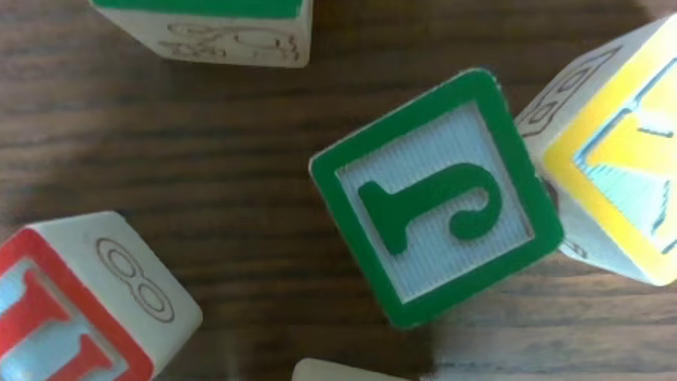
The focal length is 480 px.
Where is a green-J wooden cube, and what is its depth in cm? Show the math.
Position in the image: (433, 191)
Edge pixels: (351, 248), (526, 151)
Size in pixels = √((526 − 351)² + (248 − 151)²) = 200 px
Physical size ≈ 2.9 cm
Depth = focal length × physical size ÷ size in pixels = 480 × 2.9 ÷ 200 = 7.0 cm
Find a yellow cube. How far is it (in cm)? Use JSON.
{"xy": [664, 141], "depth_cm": 7.1}
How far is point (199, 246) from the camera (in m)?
0.102
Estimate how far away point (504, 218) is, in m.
0.072
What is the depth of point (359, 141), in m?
0.070
